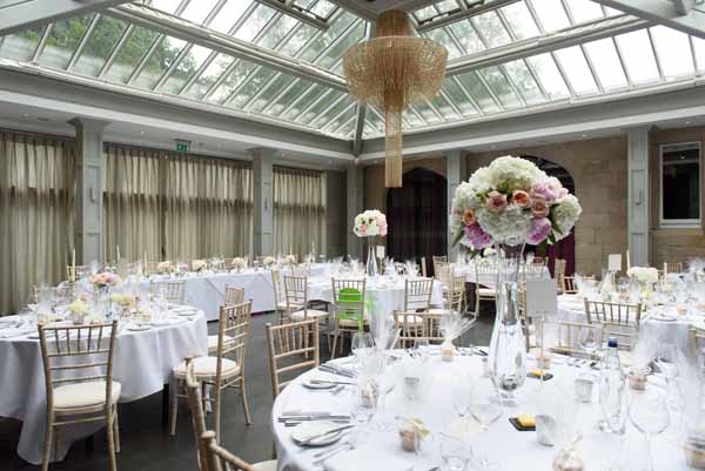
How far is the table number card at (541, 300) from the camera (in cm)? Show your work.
Endpoints: (541, 278), (541, 316)
True size ≈ 19.0 cm
Apparent size = 316 - 278 = 38 px
Focal length ≈ 460 px
Depth = focal length * true size / apparent size = 460 * 19.0 / 38 = 230.0 cm
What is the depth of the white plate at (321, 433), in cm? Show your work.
Endpoints: (290, 435), (342, 435)
True size ≈ 20.1 cm
Apparent size = 342 - 290 = 52 px
Depth = focal length * true size / apparent size = 460 * 20.1 / 52 = 177.8 cm
